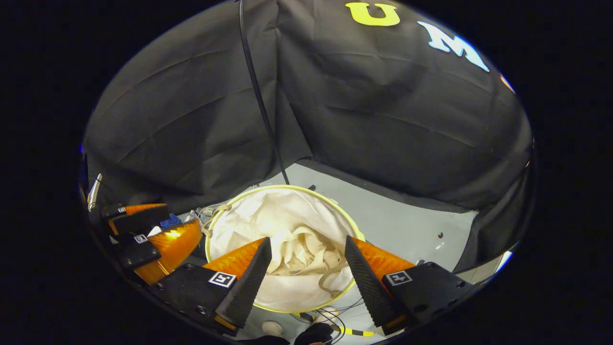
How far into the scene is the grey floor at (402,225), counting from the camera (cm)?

62.0

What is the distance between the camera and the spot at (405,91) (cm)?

47.0

